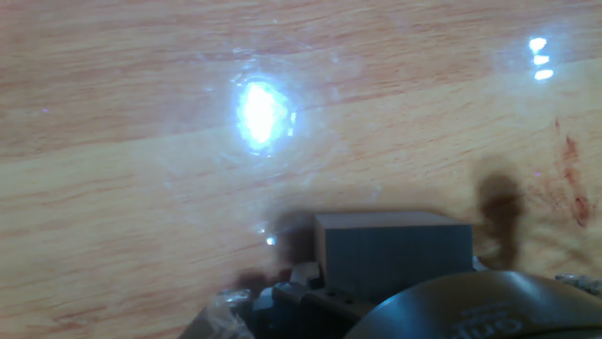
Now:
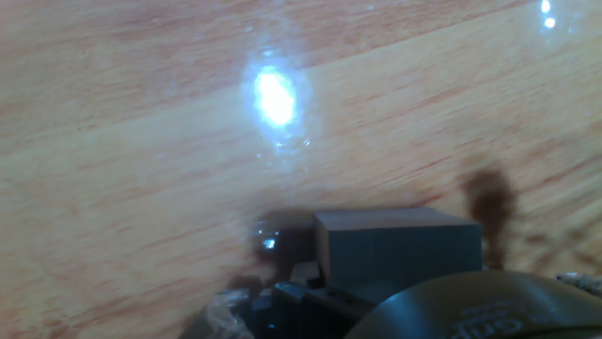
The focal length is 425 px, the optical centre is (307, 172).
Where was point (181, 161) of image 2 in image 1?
[1, 218]
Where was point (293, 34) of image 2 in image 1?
[127, 107]
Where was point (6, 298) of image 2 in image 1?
out of view
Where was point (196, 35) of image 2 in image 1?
[30, 99]
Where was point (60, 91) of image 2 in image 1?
out of view
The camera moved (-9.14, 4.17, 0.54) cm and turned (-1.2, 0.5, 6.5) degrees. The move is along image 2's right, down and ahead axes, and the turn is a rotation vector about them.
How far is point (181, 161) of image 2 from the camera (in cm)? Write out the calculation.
Match in image 1: (1, 218)
Lens distortion: small
Without the rotation = (1, 218) rotated by (1.2, -0.5, -6.5) degrees = (3, 244)
Shift in x = 3 - 181 = -178 px
Pixels from centre = 3 - 307 = -304 px
Depth = (focal length * move right - pixels from centre * move ahead) / shift = (425 * (-9.14) - (-304) * 0.54) / (-178) = (-3884.5 - (-164.16)) / (-178) = -3720.34 / (-178) = 20.9 cm
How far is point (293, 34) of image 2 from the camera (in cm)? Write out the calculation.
Match in image 1: (127, 107)
Lens distortion: small
Without the rotation = (127, 107) rotated by (1.2, -0.5, -6.5) degrees = (115, 119)
Shift in x = 115 - 293 = -178 px
Pixels from centre = 115 - 307 = -192 px
Depth = (focal length * move right - pixels from centre * move ahead) / shift = (425 * (-9.14) - (-192) * 0.54) / (-178) = (-3884.5 - (-103.68)) / (-178) = -3780.82 / (-178) = 21.2 cm
